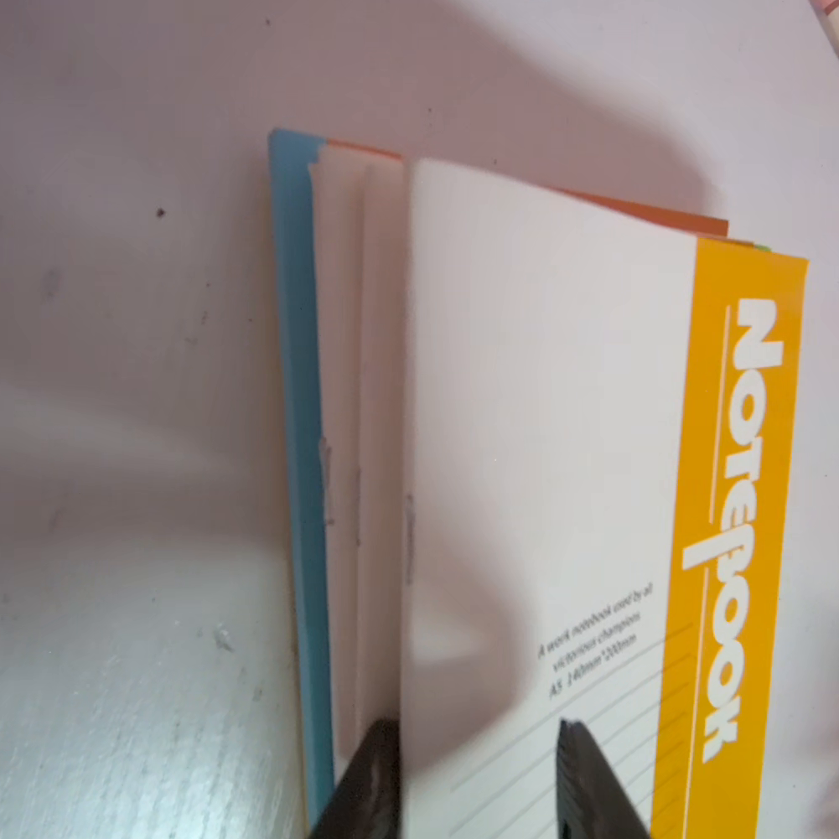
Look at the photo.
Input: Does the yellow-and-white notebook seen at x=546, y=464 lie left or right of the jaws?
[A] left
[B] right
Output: [B] right
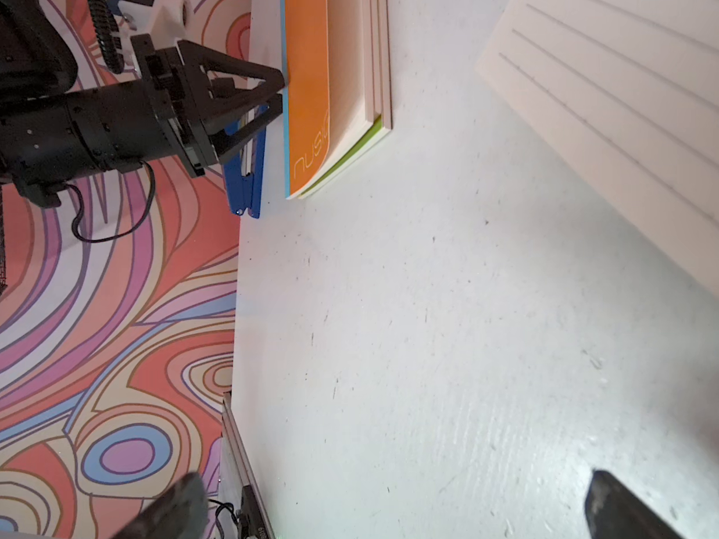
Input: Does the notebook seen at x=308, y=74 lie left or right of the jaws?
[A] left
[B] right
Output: [A] left
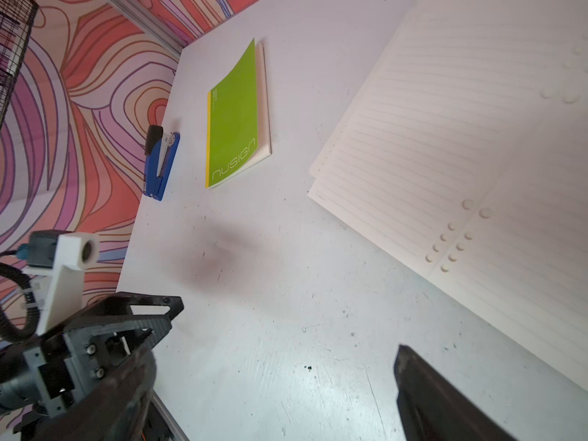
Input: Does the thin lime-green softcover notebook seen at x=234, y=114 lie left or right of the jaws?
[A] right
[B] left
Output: [B] left
